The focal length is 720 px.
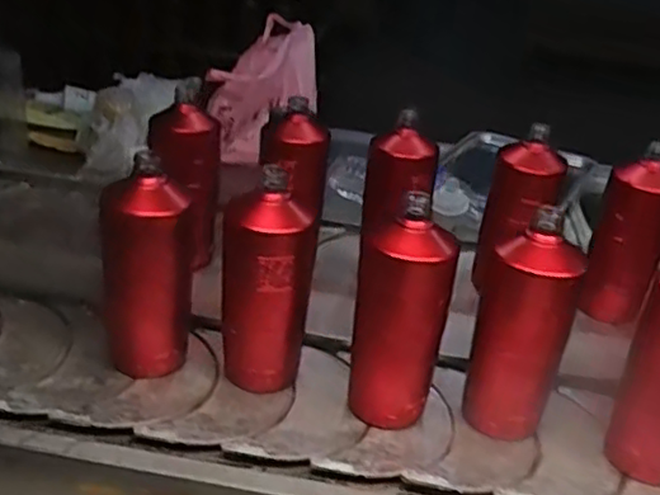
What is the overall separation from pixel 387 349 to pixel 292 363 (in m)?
0.111

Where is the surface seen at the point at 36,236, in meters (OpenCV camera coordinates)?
(-0.431, -0.016, 1.062)

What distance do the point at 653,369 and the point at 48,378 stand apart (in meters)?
0.552

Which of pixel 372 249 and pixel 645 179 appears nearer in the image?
pixel 372 249

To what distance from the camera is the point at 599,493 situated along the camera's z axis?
61.1 centimetres

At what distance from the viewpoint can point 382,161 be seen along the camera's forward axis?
893mm

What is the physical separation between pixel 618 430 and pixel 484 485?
0.145 m

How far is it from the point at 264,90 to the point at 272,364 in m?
0.731

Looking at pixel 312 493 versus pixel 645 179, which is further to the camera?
pixel 645 179

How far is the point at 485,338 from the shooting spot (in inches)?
25.87

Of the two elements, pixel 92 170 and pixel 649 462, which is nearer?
pixel 649 462

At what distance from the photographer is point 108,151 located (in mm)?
1232

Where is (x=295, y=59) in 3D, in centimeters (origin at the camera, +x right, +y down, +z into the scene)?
(-6.3, -34.1, 131.0)

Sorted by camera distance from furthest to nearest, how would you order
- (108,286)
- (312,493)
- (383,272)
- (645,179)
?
(645,179)
(108,286)
(383,272)
(312,493)

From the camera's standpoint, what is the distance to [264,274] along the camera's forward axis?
0.630 meters

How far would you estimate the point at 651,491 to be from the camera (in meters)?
0.620

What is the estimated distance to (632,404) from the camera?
640mm

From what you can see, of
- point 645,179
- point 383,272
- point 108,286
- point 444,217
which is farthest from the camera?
point 444,217

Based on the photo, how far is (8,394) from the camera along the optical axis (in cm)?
65.4

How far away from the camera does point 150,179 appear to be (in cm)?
65.3

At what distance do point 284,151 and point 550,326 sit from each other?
38.8 cm

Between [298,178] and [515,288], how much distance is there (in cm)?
33.1

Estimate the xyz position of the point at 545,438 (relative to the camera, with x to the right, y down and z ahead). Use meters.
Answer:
(0.202, 0.179, 0.679)
